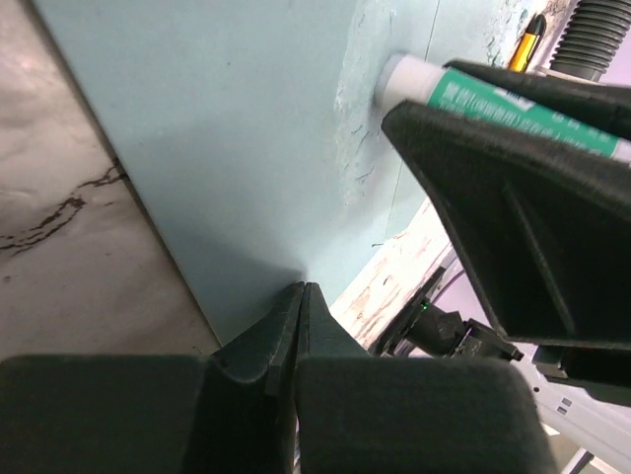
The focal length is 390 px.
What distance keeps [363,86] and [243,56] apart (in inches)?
1.97

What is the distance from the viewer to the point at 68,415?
31 millimetres

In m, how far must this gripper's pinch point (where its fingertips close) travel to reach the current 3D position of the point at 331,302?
0.058

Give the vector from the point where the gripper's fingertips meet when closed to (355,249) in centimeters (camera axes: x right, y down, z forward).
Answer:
(2.4, -1.5, 3.8)

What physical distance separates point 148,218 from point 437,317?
0.498 meters

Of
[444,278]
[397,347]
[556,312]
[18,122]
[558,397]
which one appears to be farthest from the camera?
[444,278]

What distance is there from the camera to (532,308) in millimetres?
116

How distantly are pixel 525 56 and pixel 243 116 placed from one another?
0.239 m

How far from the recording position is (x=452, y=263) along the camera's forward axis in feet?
1.992

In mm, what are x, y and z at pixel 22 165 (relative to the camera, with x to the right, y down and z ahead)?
(-39, -10, 50)

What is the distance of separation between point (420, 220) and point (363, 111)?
175 millimetres

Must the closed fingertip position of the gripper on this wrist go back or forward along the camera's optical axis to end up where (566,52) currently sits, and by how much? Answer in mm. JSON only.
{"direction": "forward", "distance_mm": 181}

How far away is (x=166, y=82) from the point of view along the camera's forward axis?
0.197 feet

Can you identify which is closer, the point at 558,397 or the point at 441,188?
the point at 441,188

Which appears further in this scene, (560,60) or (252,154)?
(560,60)

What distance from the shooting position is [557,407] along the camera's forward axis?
0.407 meters

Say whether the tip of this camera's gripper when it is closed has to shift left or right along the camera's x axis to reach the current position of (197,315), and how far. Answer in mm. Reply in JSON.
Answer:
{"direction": "left", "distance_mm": 26}

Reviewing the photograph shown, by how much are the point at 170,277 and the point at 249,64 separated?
0.048 meters

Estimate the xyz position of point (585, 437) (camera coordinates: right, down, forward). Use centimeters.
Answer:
(26.8, 19.7, 38.5)

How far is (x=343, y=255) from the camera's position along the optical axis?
178 millimetres

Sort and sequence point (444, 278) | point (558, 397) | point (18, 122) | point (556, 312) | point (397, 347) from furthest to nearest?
point (444, 278) > point (397, 347) > point (558, 397) > point (556, 312) > point (18, 122)

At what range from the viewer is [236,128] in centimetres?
7.8

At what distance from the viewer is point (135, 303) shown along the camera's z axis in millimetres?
82

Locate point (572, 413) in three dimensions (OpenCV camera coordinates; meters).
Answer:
(0.264, 0.178, 0.398)

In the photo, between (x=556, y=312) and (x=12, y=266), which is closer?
(x=12, y=266)

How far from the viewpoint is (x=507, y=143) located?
9.4cm

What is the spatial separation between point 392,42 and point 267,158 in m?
0.054
